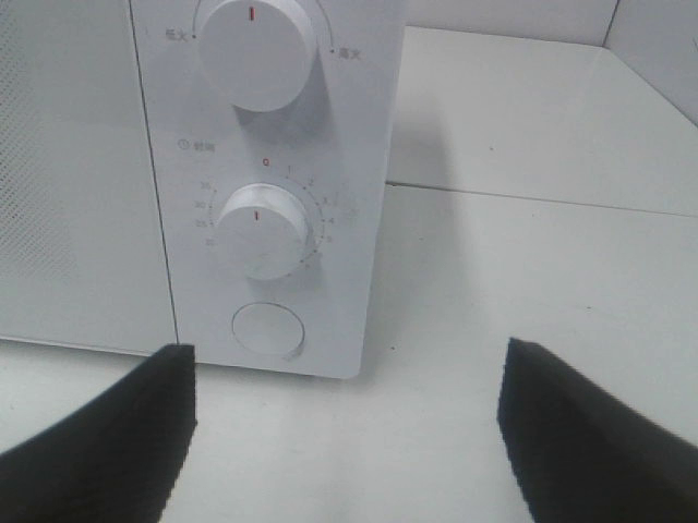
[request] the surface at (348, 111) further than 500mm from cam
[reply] no
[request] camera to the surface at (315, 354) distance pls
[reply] about 27.6cm
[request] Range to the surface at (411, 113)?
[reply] about 65.5cm
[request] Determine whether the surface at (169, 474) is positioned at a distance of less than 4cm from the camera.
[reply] no
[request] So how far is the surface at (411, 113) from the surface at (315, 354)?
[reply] about 44.3cm
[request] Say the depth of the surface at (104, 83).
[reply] about 20.7cm
